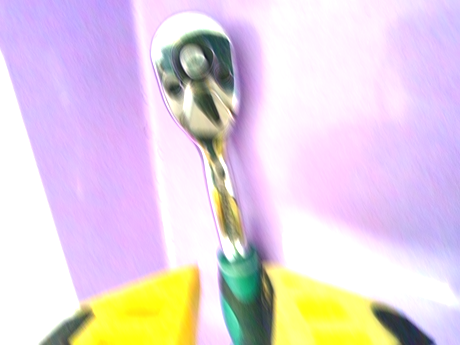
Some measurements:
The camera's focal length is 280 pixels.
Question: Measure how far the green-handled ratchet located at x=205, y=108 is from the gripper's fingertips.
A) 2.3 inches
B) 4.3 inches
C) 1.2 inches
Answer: A

